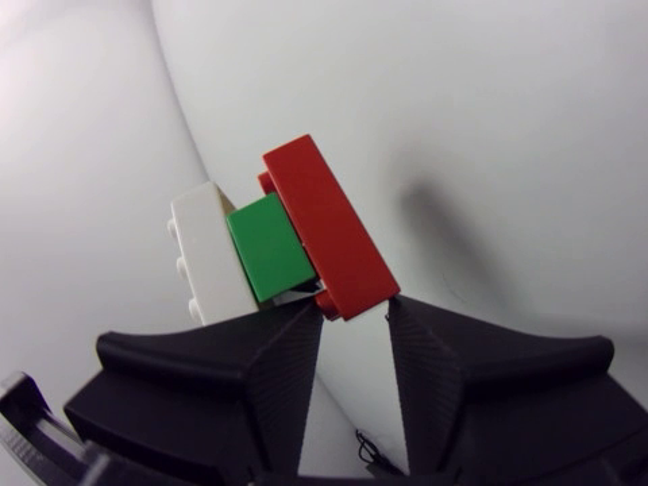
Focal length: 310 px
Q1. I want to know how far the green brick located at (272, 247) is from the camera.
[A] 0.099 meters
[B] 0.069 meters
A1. [A]

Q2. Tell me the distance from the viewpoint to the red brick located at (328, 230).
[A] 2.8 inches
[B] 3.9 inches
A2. [B]

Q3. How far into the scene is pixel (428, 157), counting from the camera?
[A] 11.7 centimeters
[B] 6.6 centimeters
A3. [A]

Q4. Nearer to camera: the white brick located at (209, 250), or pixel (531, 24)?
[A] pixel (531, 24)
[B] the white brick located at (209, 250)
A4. [A]

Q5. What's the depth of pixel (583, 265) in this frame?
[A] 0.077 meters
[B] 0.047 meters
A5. [A]

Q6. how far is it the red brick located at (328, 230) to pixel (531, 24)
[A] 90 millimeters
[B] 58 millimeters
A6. [A]

